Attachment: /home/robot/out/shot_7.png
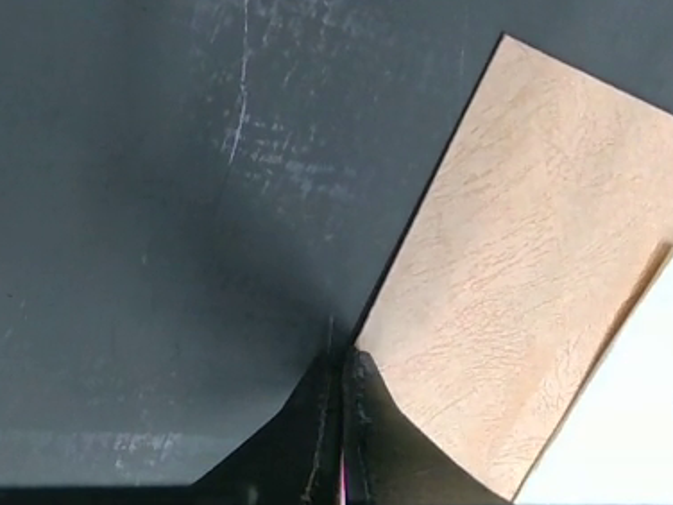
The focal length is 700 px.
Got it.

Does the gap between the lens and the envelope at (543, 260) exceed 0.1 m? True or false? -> true
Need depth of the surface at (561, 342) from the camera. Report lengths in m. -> 0.176
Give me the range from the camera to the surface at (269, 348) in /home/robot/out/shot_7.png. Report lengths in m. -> 0.140
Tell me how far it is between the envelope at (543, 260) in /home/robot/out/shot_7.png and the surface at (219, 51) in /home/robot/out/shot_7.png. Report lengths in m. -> 0.089
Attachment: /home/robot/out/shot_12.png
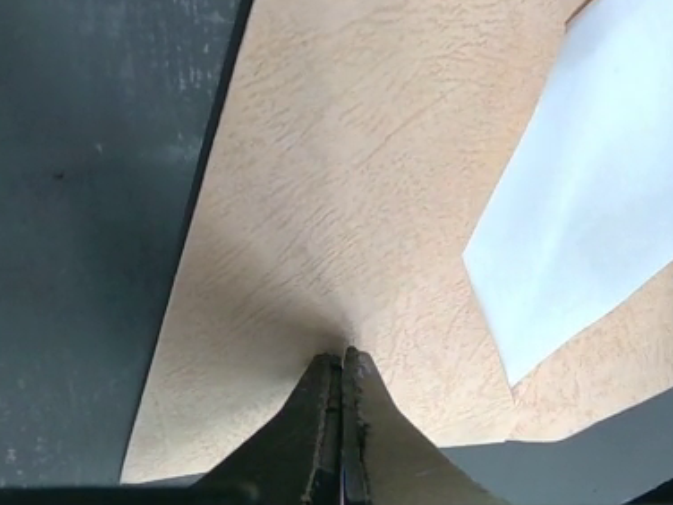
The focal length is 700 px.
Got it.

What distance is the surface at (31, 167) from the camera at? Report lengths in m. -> 0.099
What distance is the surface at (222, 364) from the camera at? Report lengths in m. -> 0.134
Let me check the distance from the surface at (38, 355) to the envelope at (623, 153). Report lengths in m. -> 0.127
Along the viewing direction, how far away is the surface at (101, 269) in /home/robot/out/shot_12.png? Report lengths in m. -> 0.112
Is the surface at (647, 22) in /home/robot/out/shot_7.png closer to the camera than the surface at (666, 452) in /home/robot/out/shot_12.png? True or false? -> true
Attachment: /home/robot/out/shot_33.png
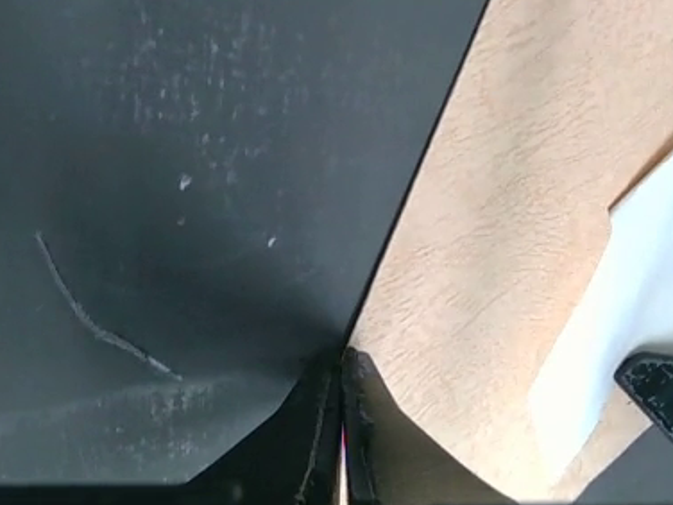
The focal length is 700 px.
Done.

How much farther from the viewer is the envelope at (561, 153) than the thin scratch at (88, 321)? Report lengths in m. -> 0.041
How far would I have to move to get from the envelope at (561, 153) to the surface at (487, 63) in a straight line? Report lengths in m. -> 0.034
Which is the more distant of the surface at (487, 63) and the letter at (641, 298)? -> letter at (641, 298)
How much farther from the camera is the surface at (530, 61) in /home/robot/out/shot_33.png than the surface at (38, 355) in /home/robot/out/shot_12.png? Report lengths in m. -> 0.024
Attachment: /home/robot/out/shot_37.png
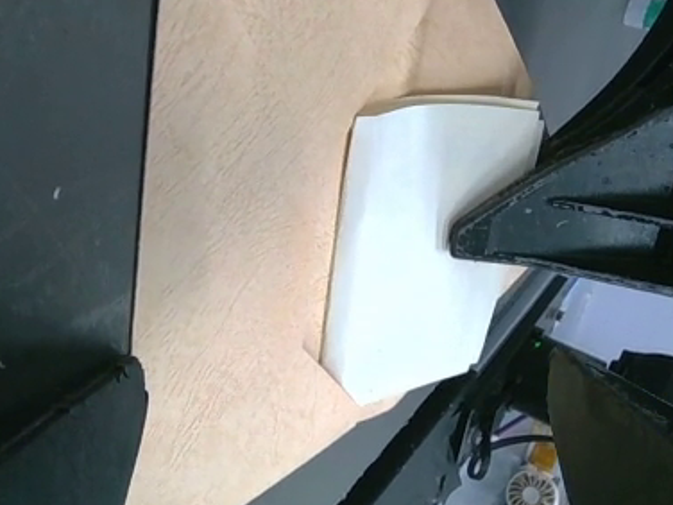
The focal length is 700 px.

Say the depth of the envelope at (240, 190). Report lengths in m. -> 0.161
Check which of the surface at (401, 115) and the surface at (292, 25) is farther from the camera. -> surface at (401, 115)
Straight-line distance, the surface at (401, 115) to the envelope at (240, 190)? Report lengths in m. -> 0.061
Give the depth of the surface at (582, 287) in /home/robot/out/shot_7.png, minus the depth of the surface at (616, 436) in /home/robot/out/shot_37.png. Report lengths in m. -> 0.060
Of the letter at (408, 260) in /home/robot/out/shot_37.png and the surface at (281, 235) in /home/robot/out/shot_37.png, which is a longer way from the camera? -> letter at (408, 260) in /home/robot/out/shot_37.png
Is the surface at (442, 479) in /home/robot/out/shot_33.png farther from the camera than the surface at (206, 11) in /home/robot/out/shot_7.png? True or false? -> false
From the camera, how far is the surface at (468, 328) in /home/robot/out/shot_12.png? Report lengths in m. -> 0.165
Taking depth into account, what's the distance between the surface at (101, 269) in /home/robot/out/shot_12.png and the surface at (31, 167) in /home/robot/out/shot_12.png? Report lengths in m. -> 0.021
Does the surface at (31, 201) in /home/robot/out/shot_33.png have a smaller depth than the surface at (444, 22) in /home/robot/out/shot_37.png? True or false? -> true
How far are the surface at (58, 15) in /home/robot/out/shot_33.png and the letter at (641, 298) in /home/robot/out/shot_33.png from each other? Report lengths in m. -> 0.171
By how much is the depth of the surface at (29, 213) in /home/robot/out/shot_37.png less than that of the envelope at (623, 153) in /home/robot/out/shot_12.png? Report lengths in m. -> 0.043
